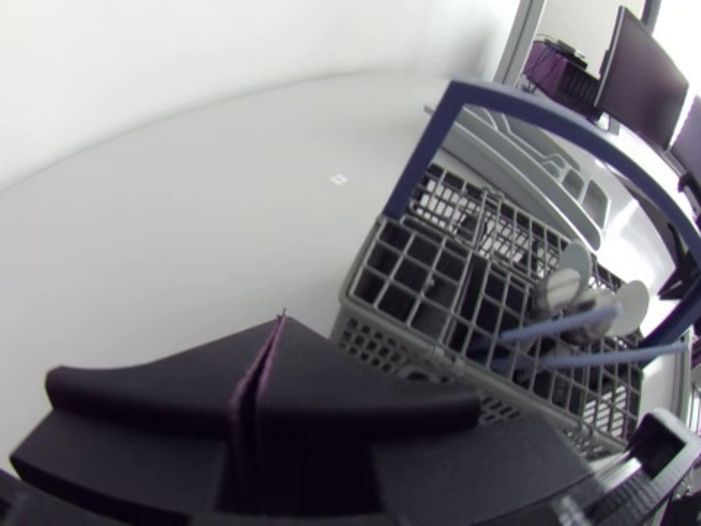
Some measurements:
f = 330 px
camera-to-surface at <354, 196> distance: 37.9 cm.
sensor-to-basket at <472, 271> distance: 18.7 cm.
the surface at <278, 92> camera range: 52.0 cm.
viewer distance to the surface at <57, 405>: 3.3 cm.
estimated depth of the surface at <367, 328>: 16.9 cm.
the basket at <472, 271> / the surface at <367, 328> distance: 7.1 cm.
